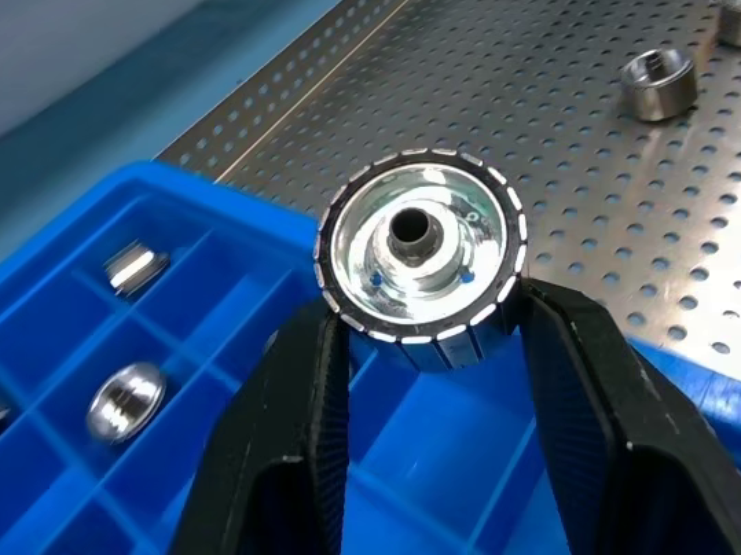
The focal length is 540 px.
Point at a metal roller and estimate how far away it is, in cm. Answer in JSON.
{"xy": [421, 246], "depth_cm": 9.5}
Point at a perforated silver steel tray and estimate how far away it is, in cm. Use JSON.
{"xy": [679, 221], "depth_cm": 25.2}
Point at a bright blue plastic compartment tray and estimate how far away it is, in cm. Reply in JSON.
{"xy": [448, 478], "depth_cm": 19.2}
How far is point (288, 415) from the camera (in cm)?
6.8
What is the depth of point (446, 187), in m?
0.106
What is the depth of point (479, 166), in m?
0.103
